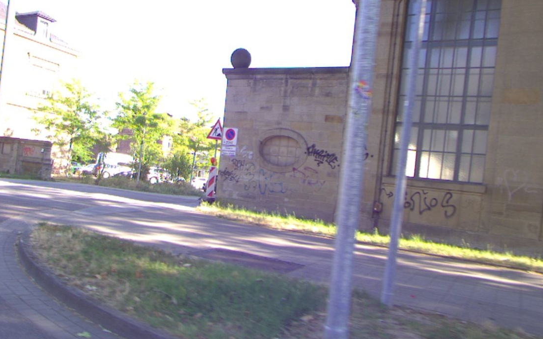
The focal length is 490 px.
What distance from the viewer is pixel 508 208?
12.5m

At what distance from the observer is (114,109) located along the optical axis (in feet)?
99.1

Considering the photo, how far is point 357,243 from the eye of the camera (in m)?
4.12

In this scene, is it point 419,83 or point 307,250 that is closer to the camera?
point 419,83

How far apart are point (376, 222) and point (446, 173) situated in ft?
7.52

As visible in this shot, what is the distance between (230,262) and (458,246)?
760 cm

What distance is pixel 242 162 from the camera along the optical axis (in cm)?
1615

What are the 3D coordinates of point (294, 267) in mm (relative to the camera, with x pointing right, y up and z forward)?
(348, -1481, 7658)

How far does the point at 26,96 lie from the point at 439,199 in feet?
105

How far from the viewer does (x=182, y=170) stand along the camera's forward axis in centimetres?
3109

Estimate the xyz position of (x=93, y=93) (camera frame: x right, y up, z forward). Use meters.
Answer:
(-11.43, 4.72, 30.85)

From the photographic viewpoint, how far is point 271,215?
48.2 ft

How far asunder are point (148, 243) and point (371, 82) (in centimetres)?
549

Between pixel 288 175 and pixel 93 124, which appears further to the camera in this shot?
pixel 93 124

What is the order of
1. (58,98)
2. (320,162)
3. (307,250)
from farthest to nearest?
(58,98)
(320,162)
(307,250)

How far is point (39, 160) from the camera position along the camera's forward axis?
20.7 meters

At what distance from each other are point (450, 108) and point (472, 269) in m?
5.90

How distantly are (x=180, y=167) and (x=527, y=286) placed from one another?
997 inches

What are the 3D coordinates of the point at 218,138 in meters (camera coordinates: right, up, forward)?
(-1.88, 1.02, 16.94)

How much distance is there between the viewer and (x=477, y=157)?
13.4m

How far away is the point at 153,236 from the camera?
29.6ft

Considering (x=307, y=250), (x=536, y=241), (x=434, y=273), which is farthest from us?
(x=536, y=241)

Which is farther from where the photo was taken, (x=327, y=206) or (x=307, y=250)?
(x=327, y=206)
